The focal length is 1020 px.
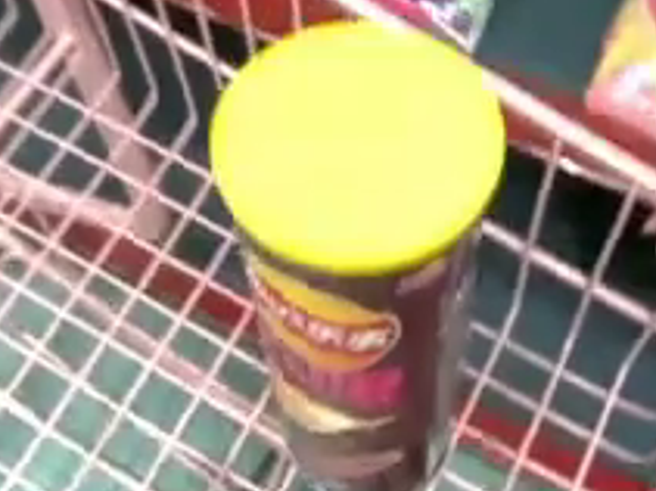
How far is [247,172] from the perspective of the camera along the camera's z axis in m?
0.234

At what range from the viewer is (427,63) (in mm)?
249

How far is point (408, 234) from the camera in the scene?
229mm

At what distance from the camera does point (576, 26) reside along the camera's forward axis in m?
0.636

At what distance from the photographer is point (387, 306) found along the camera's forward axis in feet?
0.808

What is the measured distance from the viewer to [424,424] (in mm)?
337

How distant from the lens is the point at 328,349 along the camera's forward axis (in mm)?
272

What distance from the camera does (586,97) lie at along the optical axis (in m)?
0.610

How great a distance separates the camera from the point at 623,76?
0.612 metres

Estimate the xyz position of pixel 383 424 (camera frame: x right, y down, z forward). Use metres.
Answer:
(0.016, 0.055, 0.324)

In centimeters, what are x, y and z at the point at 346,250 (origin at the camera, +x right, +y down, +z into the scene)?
(0.4, 0.1, 22.7)

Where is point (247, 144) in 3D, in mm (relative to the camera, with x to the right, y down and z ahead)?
(-19, -23, 237)
